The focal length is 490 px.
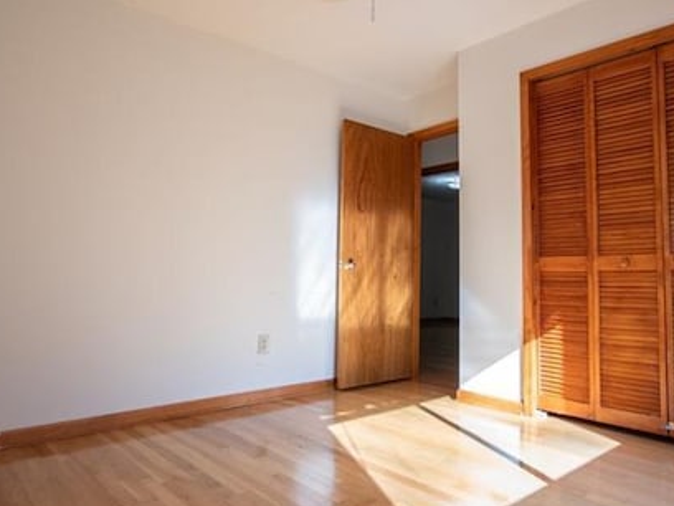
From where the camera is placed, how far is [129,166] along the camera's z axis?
9.71ft

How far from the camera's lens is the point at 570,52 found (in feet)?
8.89

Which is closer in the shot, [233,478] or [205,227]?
[233,478]

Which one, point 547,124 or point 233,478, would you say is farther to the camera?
point 547,124

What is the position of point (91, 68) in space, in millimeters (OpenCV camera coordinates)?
(-1304, -1000, 2862)

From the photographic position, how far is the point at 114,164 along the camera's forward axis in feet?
9.57

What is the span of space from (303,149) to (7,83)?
1714 millimetres

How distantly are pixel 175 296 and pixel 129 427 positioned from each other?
2.43 feet

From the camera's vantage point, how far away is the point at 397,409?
10.2ft

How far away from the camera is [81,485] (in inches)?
82.3

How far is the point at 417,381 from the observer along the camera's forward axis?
157 inches

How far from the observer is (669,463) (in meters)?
2.03

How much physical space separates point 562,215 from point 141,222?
244 centimetres

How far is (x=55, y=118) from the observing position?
2.75 metres

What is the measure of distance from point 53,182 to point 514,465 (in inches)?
104

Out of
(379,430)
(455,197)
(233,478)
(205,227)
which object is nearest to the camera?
(233,478)

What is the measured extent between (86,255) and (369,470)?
1.85 m

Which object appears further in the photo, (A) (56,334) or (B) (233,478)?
(A) (56,334)

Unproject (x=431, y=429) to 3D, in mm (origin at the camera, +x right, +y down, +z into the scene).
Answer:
(526, 954, 2657)

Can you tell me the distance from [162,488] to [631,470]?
1911mm

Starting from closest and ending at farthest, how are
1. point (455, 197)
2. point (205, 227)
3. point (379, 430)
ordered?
point (379, 430) → point (205, 227) → point (455, 197)

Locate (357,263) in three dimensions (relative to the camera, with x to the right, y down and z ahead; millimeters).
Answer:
(179, 82, 3855)

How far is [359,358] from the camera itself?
381cm
